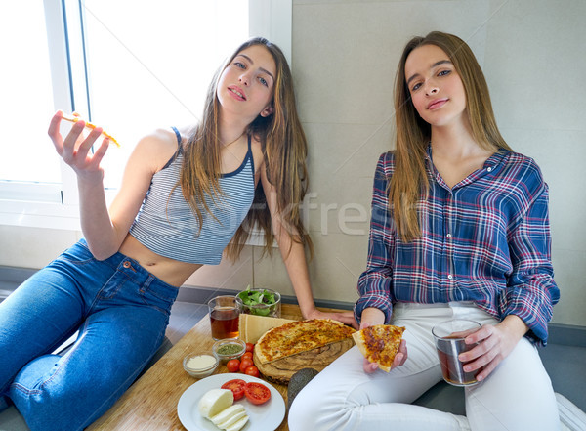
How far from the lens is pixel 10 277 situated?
212 cm

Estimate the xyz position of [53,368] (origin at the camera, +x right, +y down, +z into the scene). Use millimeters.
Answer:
(-636, 407, 1173)

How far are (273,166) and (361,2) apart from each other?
2.08ft

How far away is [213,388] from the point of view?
49.6 inches

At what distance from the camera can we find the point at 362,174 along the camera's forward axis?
1649 mm

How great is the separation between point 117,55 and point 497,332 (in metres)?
1.73

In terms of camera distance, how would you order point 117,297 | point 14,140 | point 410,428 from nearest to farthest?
point 410,428 → point 117,297 → point 14,140

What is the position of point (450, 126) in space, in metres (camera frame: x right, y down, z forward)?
(0.47, -0.26, 1.31)

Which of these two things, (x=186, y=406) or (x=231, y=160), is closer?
(x=186, y=406)

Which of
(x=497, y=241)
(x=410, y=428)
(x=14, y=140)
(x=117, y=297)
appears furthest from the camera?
(x=14, y=140)

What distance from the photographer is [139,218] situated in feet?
5.08

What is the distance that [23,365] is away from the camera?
4.08 ft

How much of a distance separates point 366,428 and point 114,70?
5.47 ft

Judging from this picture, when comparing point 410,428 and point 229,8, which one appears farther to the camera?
point 229,8

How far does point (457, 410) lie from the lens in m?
1.17

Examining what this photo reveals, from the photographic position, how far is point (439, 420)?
1021 millimetres

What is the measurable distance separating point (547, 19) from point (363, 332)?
3.78ft

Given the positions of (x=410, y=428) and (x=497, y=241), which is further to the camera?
(x=497, y=241)

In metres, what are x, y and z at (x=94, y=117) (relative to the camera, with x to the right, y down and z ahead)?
(-0.87, -0.43, 1.93)

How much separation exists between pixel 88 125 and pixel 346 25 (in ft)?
3.01

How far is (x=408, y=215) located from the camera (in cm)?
130

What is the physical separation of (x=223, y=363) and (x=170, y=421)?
293 millimetres

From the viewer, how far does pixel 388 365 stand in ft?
3.53
